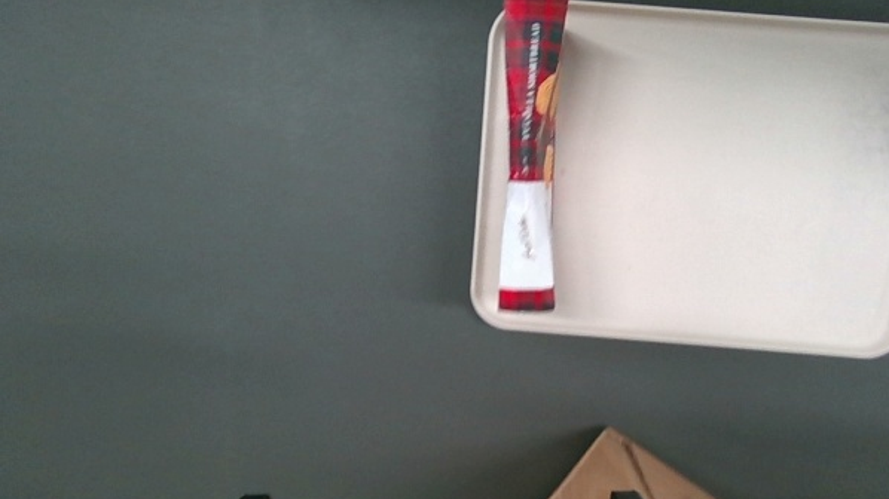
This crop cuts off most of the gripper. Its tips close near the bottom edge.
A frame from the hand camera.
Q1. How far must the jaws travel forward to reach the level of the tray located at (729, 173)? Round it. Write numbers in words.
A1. Thirty-three centimetres

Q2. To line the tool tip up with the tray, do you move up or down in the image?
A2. Up

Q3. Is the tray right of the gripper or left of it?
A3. Right

